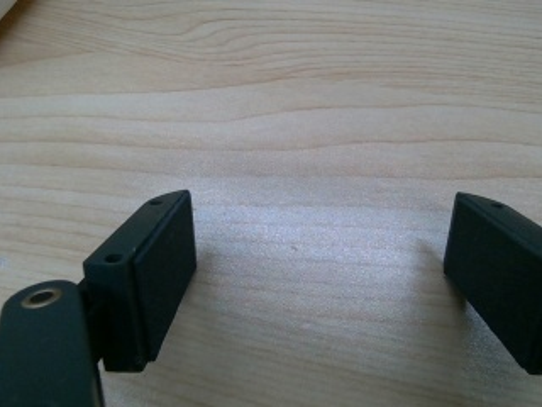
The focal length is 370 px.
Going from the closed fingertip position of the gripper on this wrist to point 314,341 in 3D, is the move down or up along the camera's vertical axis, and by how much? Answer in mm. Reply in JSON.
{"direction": "down", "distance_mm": 29}

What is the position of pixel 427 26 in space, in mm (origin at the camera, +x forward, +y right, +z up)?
(149, 65, 74)

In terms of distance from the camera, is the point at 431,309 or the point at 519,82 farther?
the point at 519,82

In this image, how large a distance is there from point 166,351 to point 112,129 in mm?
77

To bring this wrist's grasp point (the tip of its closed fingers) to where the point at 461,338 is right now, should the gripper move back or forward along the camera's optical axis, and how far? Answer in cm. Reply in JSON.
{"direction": "back", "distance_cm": 2.0}

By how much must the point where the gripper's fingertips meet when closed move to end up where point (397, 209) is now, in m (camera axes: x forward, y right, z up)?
(-0.001, 0.024, 0.005)

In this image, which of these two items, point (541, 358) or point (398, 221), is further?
point (398, 221)

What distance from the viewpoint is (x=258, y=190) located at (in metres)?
0.12

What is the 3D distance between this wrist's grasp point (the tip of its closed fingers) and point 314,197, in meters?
0.009

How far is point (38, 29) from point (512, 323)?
0.622 ft

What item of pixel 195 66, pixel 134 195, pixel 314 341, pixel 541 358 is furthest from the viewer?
pixel 195 66

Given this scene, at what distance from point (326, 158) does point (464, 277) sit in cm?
5.6

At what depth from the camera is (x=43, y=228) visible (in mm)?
112

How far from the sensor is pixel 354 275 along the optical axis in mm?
101

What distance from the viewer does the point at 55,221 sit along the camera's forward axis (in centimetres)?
11.3

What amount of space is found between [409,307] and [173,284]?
0.06m

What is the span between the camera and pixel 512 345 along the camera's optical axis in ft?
0.22

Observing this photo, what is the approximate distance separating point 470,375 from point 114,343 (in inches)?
3.21

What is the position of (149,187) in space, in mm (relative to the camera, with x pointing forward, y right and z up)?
(117, -38, 5)

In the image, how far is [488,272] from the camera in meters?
0.07

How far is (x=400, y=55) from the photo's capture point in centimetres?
14.2

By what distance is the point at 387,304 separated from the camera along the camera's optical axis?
9.7 centimetres

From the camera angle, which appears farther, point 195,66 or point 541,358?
point 195,66

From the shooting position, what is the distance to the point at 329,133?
0.12 metres

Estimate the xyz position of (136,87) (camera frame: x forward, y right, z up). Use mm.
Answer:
(138, -49, 43)

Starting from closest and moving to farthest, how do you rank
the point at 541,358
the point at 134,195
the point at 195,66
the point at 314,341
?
1. the point at 541,358
2. the point at 314,341
3. the point at 134,195
4. the point at 195,66

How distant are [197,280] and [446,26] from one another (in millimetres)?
142
